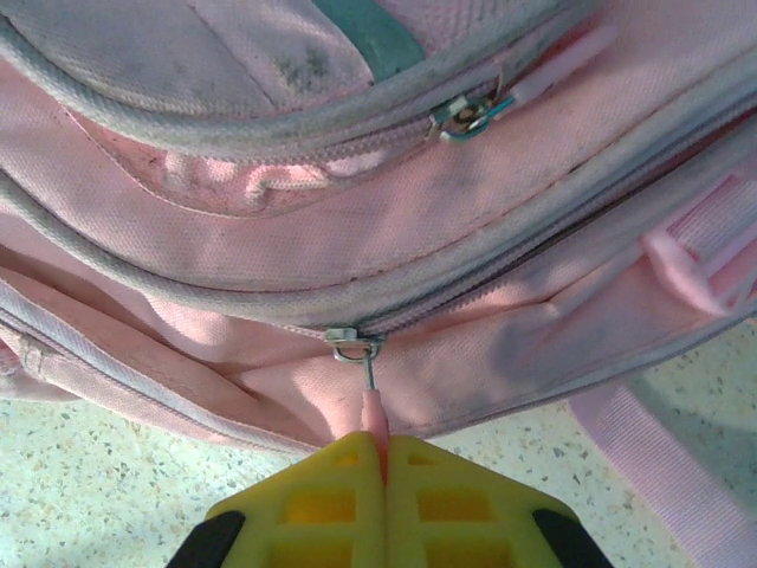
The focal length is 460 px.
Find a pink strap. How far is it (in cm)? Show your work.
Position in the image: (698, 509)
Opposite edges: (646, 499), (690, 456)
Size in pixels = √((690 - 646)² + (499 - 456)²) = 62 px
True size ≈ 2.4 cm
Distance from the camera = focal length · true size / size in pixels = 460 · 2.4 / 62 = 17.8 cm
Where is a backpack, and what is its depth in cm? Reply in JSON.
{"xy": [495, 195], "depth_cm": 9.4}
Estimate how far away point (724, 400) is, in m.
0.180
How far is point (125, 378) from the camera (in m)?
0.115
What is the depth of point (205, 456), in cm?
20.7
